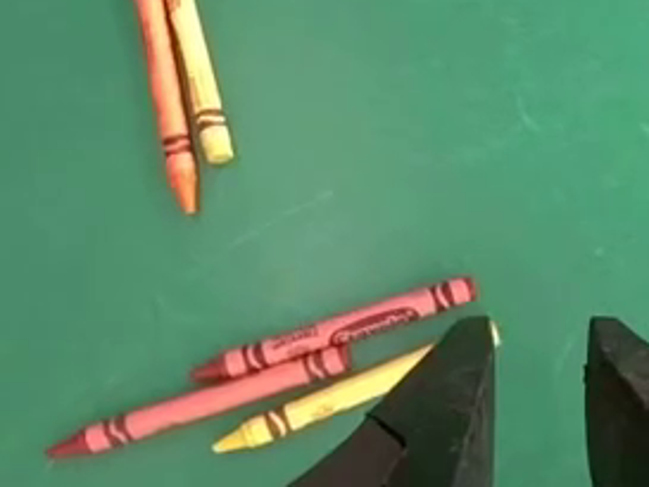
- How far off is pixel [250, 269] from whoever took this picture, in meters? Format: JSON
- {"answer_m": 0.256}
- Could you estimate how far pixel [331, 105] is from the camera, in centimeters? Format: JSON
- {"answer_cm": 26.4}
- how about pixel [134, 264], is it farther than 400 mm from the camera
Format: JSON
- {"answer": false}
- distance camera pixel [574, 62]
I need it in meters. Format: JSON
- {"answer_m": 0.259}
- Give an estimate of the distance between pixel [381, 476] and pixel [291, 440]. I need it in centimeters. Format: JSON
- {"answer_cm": 18.5}
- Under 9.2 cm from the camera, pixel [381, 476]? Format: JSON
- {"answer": true}
